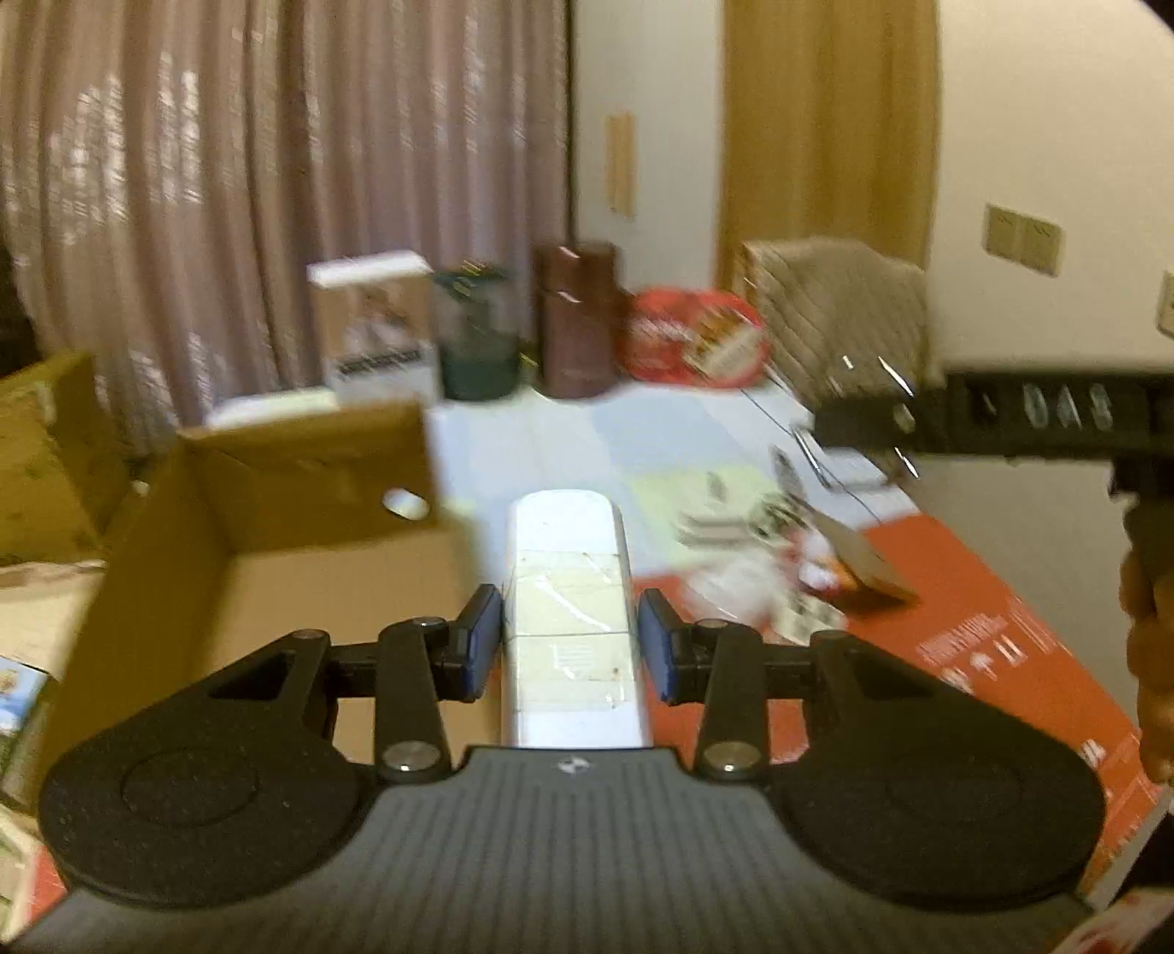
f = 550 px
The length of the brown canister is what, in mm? Best guess, 197 millimetres.
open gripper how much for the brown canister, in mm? That'd be about 114 millimetres.
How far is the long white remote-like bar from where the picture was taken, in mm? About 145 millimetres.
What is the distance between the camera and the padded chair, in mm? 819 millimetres from the camera.
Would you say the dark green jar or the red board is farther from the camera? My answer is the dark green jar.
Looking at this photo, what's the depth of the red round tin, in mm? Roughly 713 millimetres from the viewpoint.
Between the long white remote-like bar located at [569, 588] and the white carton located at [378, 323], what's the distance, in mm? 534 millimetres or so.
